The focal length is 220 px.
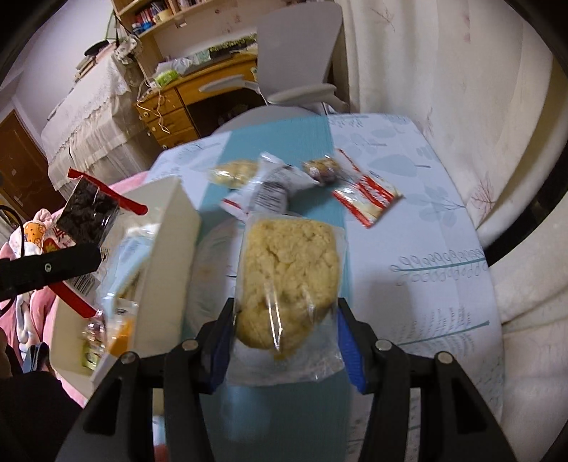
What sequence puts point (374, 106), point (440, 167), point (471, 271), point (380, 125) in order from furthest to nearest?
point (374, 106) > point (380, 125) > point (440, 167) > point (471, 271)

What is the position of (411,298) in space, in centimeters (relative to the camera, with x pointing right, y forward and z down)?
(14.2, 20.7, 7.3)

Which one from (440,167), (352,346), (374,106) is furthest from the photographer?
(374,106)

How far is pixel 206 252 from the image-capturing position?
0.970 feet

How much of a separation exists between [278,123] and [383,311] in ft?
1.42

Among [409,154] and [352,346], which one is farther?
[409,154]

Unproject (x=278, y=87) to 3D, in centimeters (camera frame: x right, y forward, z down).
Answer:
(-2.7, 79.8, -62.0)

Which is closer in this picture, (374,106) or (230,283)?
(230,283)

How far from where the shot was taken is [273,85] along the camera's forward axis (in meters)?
0.82

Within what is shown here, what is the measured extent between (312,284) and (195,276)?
214mm

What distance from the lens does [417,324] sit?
0.620 feet

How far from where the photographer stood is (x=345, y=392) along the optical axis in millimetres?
167

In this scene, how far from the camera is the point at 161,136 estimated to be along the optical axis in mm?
1219

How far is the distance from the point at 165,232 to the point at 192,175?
0.739 feet

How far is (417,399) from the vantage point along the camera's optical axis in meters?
0.14

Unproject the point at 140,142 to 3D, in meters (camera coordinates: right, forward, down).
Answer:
(-0.991, 1.200, -0.633)

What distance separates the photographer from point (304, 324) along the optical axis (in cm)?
10.2

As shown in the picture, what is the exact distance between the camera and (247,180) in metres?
0.32

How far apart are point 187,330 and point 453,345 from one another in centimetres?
31.7

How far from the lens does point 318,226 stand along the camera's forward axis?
137mm

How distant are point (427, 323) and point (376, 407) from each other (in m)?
0.20

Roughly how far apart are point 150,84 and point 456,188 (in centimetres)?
171.7

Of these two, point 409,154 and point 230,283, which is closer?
point 230,283
